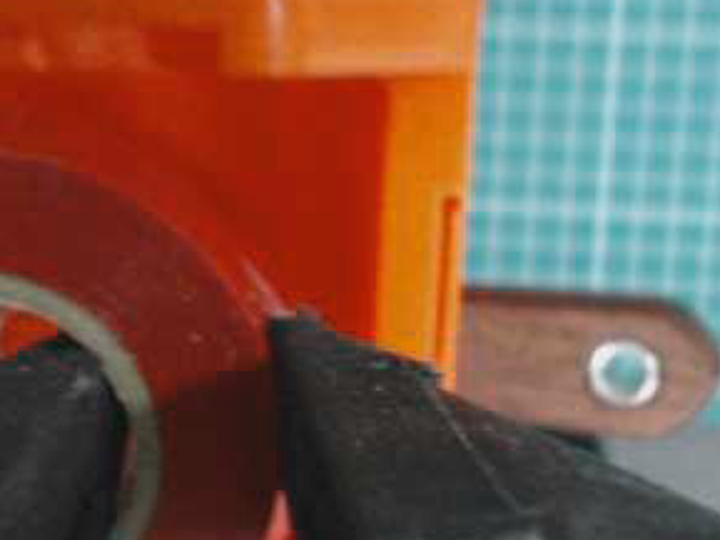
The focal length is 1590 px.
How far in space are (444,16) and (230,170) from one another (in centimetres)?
5.0

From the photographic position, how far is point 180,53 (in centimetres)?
17.1

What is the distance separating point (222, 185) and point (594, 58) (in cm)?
23.8

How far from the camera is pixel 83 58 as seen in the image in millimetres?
172

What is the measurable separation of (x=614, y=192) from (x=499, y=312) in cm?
18.1

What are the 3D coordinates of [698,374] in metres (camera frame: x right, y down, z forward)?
(0.058, 0.018, 0.280)

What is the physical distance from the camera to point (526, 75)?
17.84 inches

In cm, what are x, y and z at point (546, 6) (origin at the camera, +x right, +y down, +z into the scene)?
(5.2, -7.4, 44.9)

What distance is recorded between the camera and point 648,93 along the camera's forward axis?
451 mm

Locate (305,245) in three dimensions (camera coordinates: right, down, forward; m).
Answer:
(-0.008, -0.004, 0.228)

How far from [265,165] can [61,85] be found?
0.108 feet

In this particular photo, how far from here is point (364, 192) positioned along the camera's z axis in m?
0.216

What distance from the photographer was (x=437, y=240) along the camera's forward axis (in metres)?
0.211

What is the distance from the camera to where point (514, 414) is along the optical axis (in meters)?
0.287

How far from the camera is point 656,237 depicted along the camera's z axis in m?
0.458

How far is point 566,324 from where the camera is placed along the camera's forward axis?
28.2 cm
